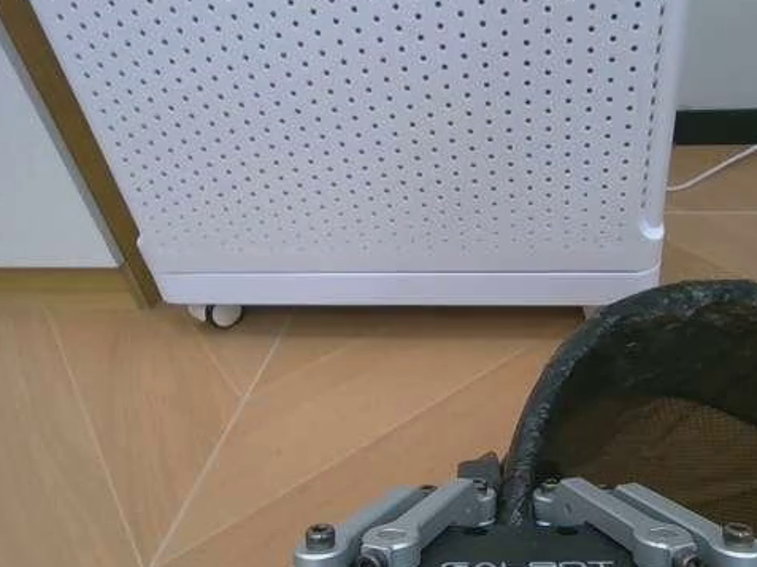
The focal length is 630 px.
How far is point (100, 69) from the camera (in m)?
0.567
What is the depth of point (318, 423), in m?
0.654
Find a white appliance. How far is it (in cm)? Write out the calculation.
Position in the image: (334, 119)
Edge pixels: (91, 122), (672, 122)
Span in pixels = 672 − 91 = 581 px
Physical span ≈ 54.6 cm
Depth = focal length × physical span ÷ span in pixels = 630 × 54.6 ÷ 581 = 59.2 cm
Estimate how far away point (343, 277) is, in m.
0.696
